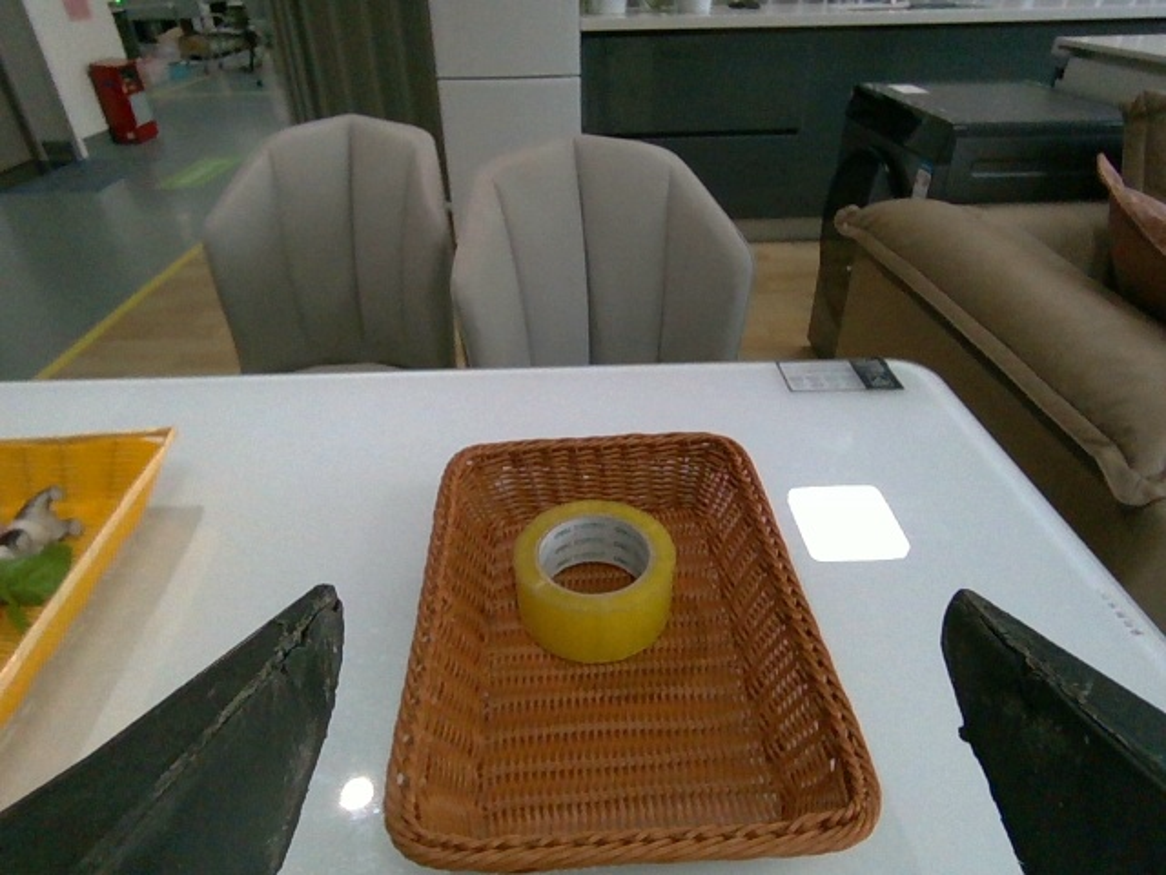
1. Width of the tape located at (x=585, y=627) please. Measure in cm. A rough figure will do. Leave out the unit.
10
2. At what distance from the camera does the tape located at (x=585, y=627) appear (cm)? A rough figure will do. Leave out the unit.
47
